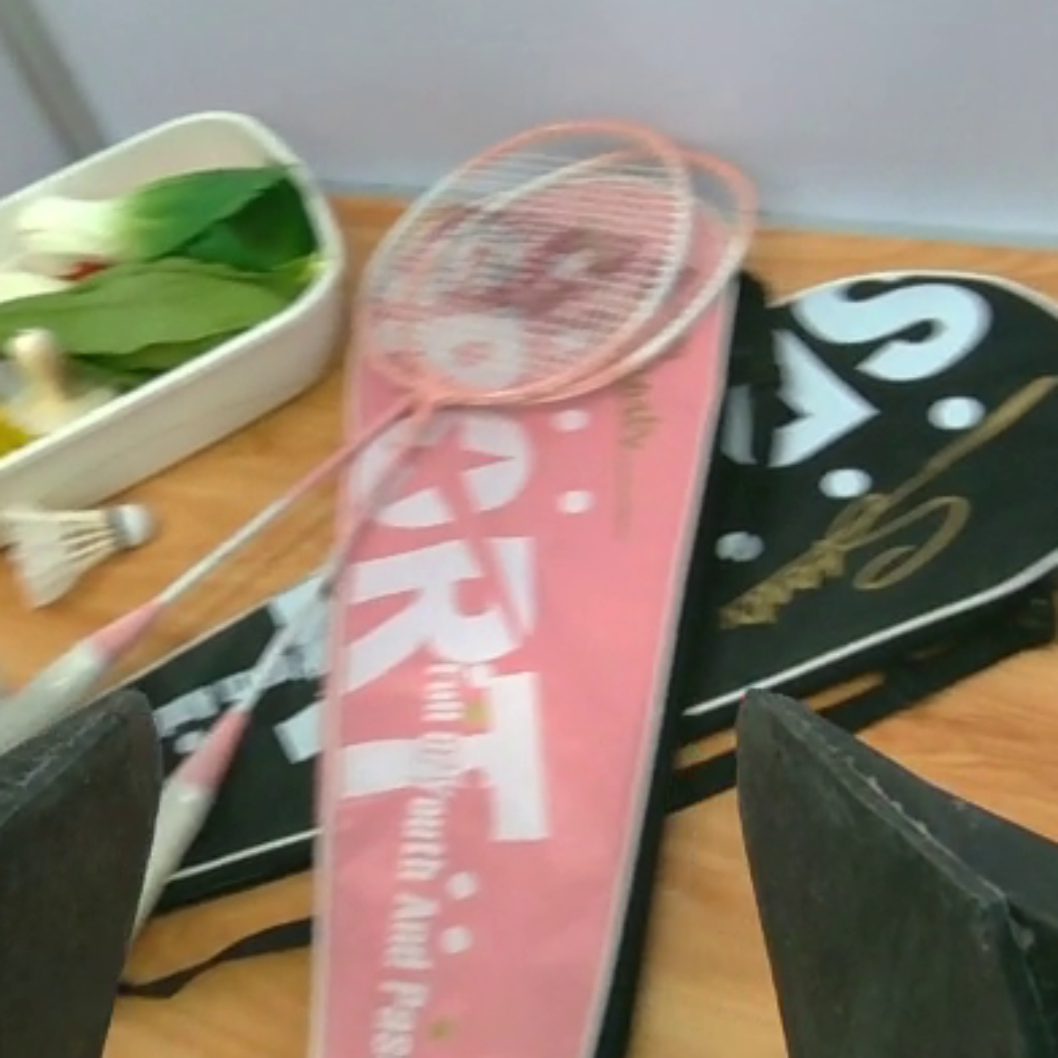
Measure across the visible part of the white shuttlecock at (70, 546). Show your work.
True span ≈ 8.2 cm
Edge pixels: (15, 561), (151, 525)
Span in pixels = √((151 - 15)² + (561 - 525)²) = 141 px
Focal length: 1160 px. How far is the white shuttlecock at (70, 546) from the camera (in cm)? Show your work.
Distance = focal length × true span / span in pixels = 1160 × 8.2 / 141 = 67.5 cm
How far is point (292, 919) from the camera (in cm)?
55.6
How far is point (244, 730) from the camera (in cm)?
61.0
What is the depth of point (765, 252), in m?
0.745
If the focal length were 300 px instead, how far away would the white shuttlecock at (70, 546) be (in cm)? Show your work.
Distance = focal length × true span / span in pixels = 300 × 8.2 / 141 = 17.4 cm
